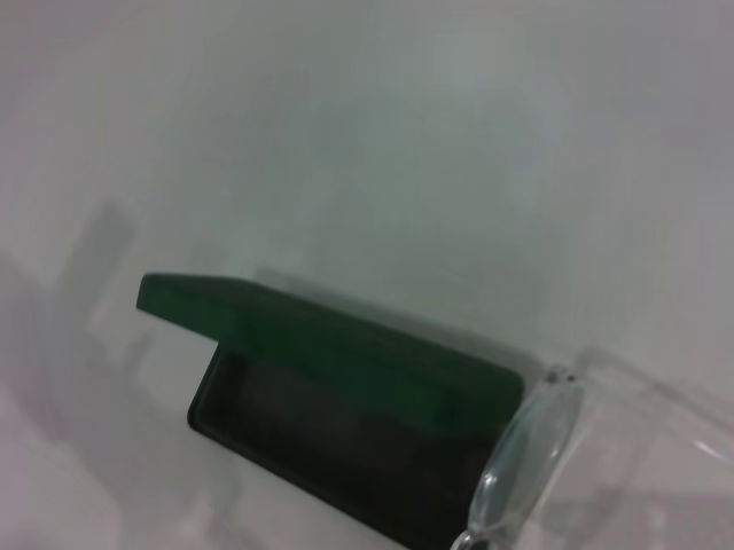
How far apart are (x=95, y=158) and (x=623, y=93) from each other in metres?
0.349

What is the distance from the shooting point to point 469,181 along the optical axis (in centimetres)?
33.8

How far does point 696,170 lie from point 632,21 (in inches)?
3.37

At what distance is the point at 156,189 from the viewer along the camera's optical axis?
1.457 feet

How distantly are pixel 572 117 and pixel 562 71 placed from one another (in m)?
0.027

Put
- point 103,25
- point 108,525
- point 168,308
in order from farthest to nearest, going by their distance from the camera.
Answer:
1. point 103,25
2. point 108,525
3. point 168,308

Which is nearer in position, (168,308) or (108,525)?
(168,308)

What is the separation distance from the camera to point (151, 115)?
1.553 feet

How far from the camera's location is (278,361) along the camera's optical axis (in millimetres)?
267

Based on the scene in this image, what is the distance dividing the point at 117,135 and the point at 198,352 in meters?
0.191

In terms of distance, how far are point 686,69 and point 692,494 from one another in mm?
180

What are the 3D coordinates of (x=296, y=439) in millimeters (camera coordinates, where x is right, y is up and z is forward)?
(-37, -77, 329)

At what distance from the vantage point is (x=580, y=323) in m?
0.289

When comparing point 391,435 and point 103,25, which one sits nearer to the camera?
point 391,435

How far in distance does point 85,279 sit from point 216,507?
0.611 ft

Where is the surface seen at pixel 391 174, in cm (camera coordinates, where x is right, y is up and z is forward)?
(0.9, 5.4, 36.2)

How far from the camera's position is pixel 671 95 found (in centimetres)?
30.7

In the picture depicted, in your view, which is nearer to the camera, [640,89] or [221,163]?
[640,89]

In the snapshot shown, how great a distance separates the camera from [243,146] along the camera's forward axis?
1.382ft

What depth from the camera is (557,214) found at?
31.1 centimetres

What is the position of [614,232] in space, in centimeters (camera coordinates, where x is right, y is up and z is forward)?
(10.2, 1.9, 29.7)

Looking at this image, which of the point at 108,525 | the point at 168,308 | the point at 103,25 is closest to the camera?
the point at 168,308

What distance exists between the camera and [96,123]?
1.638 feet
